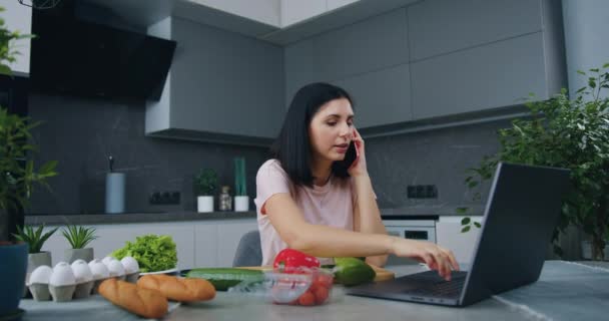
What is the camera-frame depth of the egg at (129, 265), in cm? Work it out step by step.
Edge pixels: (126, 256), (134, 273)
True span across the line of sight ≈ 3.4 cm
Apparent span = √((134 - 126)² + (273 - 256)²) = 19 px
Focal length ≈ 480 px
Distance = focal length × true span / apparent span = 480 × 3.4 / 19 = 85.9 cm
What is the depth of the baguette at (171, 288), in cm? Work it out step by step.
Edge pixels: (137, 284), (216, 292)
True span across the line of sight ≈ 12.2 cm
Apparent span = √((216 - 137)² + (292 - 284)²) = 79 px
Distance = focal length × true span / apparent span = 480 × 12.2 / 79 = 74.1 cm
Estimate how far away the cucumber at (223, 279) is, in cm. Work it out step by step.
Edge pixels: (181, 274), (263, 274)
True span across the line of sight ≈ 14.9 cm
Apparent span = 263 - 181 = 82 px
Distance = focal length × true span / apparent span = 480 × 14.9 / 82 = 87.2 cm
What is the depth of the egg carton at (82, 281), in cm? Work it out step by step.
Edge pixels: (26, 286), (139, 272)
True span across the line of sight ≈ 18.3 cm
Apparent span = √((139 - 26)² + (286 - 272)²) = 114 px
Distance = focal length × true span / apparent span = 480 × 18.3 / 114 = 77.1 cm
